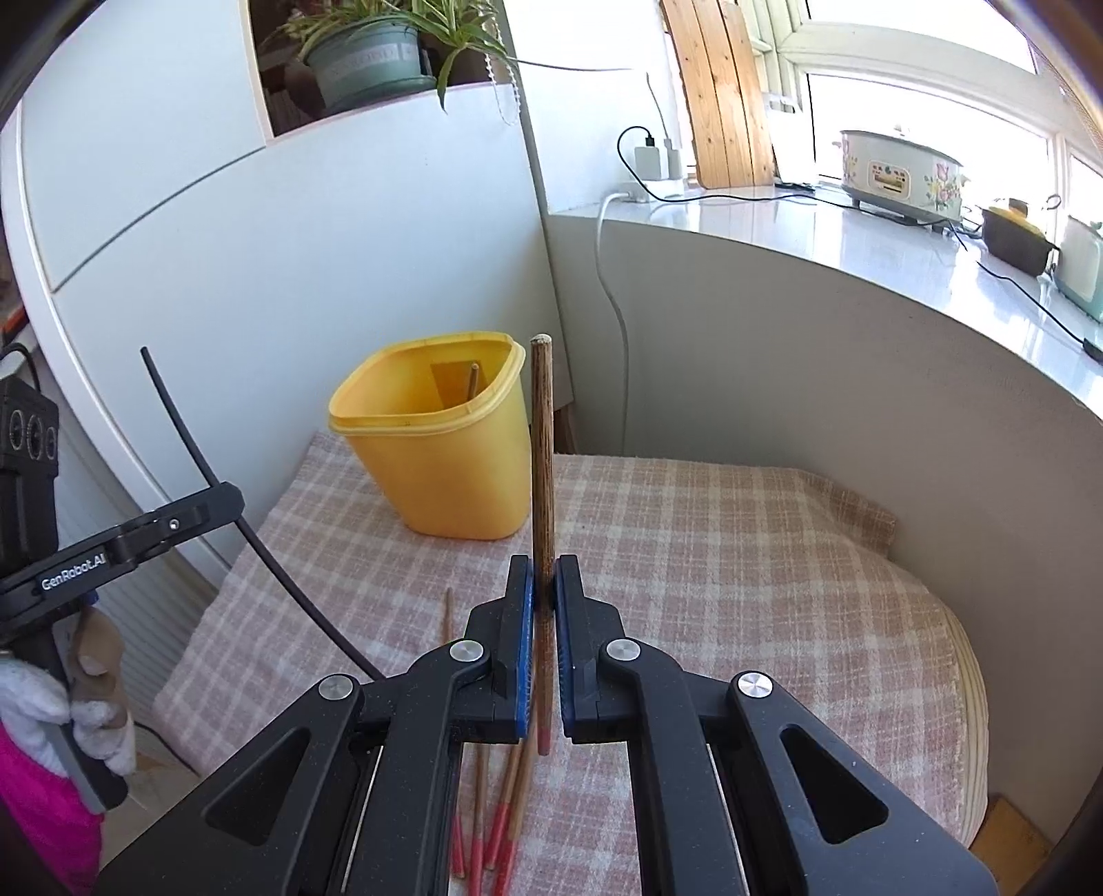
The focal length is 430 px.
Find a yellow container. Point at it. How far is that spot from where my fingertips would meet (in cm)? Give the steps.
Where the fingertips would meet: at (548, 576), depth ≈ 12.9 cm
Yellow container: at (446, 458), depth ≈ 27.9 cm
Forward = object depth - fingertip depth = 27.9 - 12.9 = 15.0 cm
Right of the fingertips ≈ -6.7 cm
Down from the fingertips ≈ -3.7 cm
Distance = sqrt(forward^2 + right^2 + down^2) = sqrt(15.0^2 + (-6.7)^2 + (-3.7)^2) = 16.8 cm
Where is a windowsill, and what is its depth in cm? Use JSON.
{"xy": [764, 225], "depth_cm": 35.4}
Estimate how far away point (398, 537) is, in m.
0.364
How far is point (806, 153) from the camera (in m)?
0.667
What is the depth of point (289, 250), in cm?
36.2
